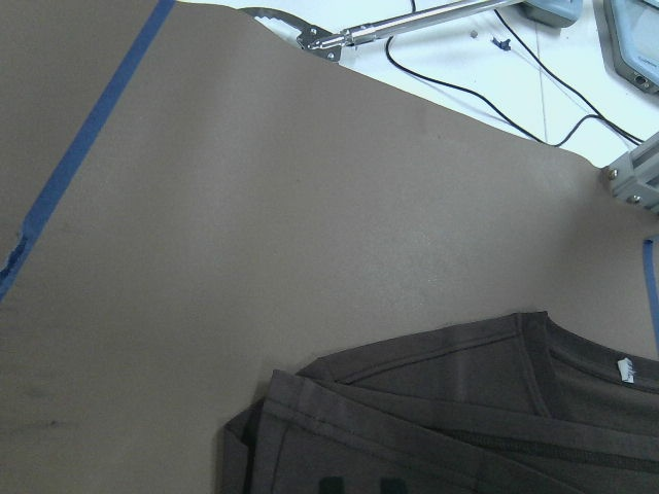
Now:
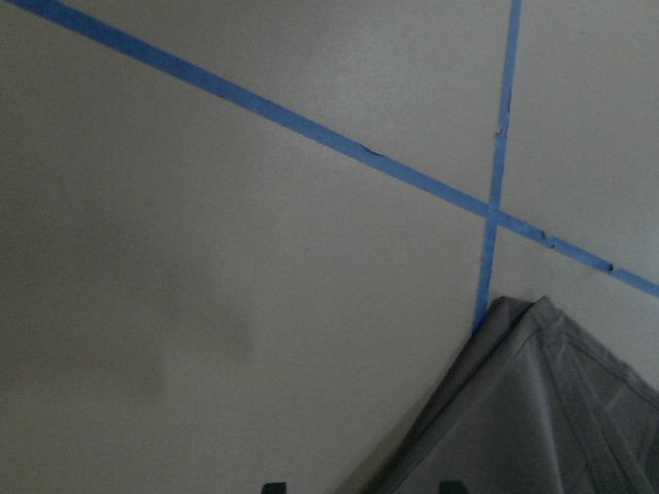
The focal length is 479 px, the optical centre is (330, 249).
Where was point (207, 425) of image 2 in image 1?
out of view
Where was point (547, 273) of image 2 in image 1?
out of view
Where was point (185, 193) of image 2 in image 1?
out of view
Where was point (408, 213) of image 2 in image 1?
out of view
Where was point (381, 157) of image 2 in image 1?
out of view
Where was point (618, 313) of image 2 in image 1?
out of view
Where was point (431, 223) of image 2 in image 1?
out of view
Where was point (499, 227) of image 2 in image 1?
out of view
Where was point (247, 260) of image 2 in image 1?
out of view
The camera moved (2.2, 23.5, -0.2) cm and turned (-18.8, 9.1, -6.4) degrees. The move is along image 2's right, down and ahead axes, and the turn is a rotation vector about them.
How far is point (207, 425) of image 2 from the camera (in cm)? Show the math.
Match in image 1: out of view, so can't triangulate
Depth ≈ 21.7 cm
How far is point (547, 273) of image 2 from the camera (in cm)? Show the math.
Match in image 1: out of view, so can't triangulate
Depth ≈ 34.1 cm
